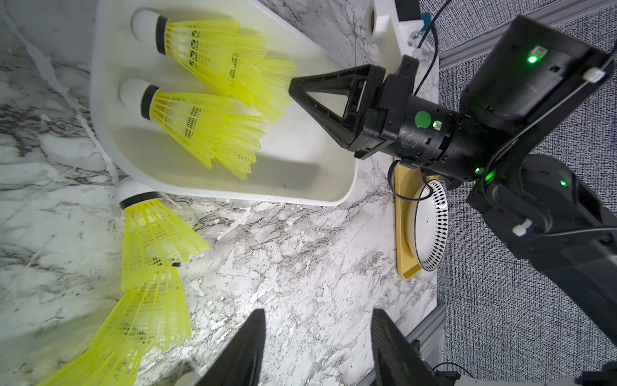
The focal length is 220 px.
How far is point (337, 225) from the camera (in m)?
0.354
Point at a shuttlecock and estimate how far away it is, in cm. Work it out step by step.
Location: (221, 55)
Opposite edges: (200, 79), (231, 20)
Apparent size = √((231 − 200)² + (79 − 20)²) = 67 px
Physical size ≈ 5.9 cm
Depth = focal length × physical size / apparent size = 220 × 5.9 / 67 = 19.4 cm
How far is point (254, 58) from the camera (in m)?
0.208
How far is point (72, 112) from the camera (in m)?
0.159
